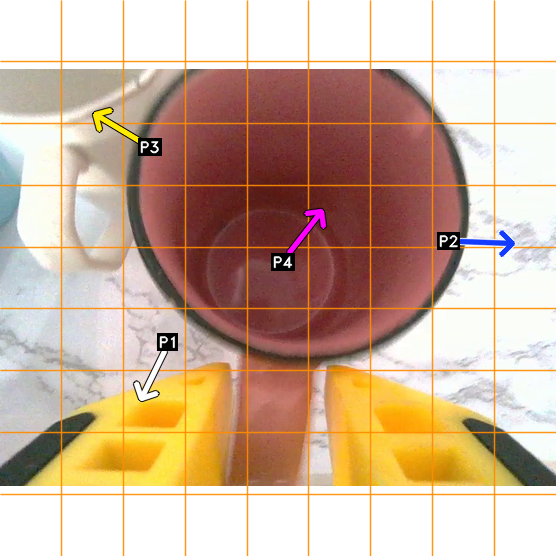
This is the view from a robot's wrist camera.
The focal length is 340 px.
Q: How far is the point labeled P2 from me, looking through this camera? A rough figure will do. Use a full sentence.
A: From where the picture was taken, the point labeled P2 is about 21 cm away.
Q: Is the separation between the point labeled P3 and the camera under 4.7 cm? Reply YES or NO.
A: NO
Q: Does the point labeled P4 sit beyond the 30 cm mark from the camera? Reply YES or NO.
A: NO
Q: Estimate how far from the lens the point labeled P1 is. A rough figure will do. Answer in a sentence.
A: The camera's distance to the point labeled P1 comes out to 7 cm.
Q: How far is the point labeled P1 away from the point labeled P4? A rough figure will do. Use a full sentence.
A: In the real scene, the point labeled P1 and the point labeled P4 are separated by 10 cm, point to point.
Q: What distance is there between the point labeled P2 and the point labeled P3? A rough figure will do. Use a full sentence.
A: As the crow flies, the point labeled P2 to the point labeled P3 is 23 cm.
